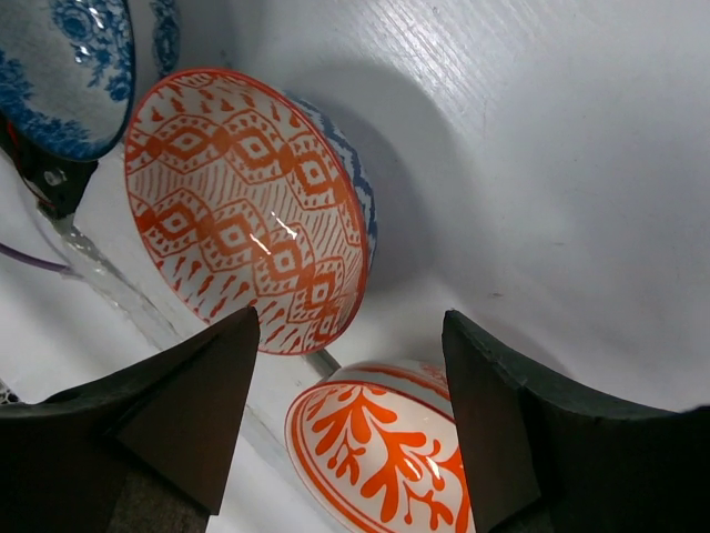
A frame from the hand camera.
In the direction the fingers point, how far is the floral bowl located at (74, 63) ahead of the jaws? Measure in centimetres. 13.5 cm
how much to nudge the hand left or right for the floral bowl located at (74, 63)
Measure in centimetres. left by 14.2 cm
